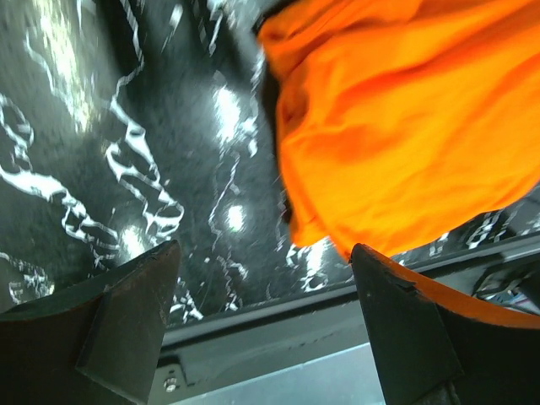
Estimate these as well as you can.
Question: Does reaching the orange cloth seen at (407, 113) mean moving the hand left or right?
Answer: right

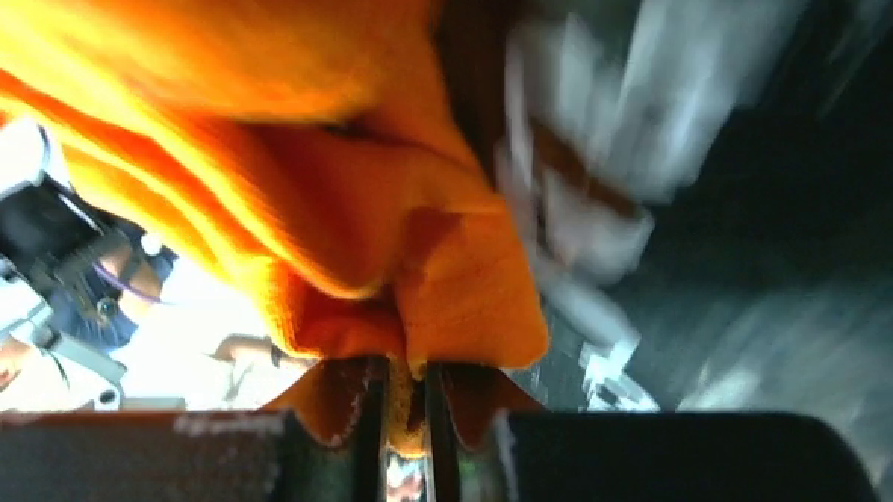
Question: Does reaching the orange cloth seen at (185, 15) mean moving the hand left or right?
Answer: left

